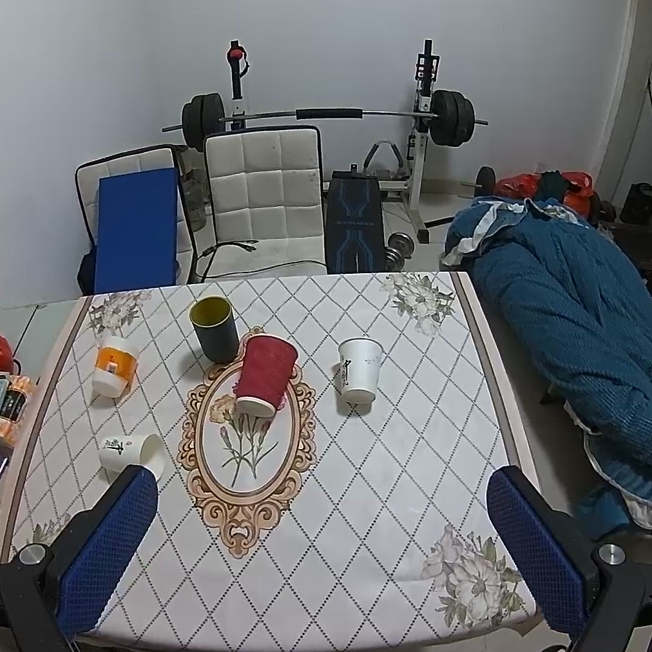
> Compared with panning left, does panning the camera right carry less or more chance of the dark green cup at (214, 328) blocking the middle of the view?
less
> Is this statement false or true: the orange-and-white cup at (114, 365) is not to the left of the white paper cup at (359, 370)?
false
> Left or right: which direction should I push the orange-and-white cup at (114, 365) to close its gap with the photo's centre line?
right
